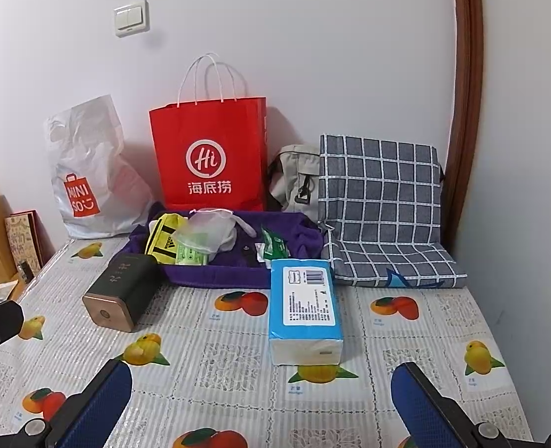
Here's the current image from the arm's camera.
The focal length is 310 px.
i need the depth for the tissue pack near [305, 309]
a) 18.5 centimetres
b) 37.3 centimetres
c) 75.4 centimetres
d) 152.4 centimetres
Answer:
b) 37.3 centimetres
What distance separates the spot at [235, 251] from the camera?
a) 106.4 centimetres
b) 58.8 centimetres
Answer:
b) 58.8 centimetres
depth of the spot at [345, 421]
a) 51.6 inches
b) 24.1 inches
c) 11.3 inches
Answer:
c) 11.3 inches
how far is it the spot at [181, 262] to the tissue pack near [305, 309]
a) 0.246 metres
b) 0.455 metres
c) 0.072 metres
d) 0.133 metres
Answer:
a) 0.246 metres
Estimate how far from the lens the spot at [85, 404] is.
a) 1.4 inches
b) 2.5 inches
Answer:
b) 2.5 inches
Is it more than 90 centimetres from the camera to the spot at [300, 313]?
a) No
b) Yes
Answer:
a) No
